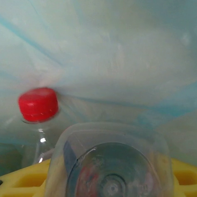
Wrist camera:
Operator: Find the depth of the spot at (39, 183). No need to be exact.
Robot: 3 inches.
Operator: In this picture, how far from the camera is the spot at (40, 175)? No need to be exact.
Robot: 3 inches.
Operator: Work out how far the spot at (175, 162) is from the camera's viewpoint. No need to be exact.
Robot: 3 inches.
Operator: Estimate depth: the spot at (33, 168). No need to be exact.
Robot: 3 inches.
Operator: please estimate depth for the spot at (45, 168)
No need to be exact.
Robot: 3 inches.
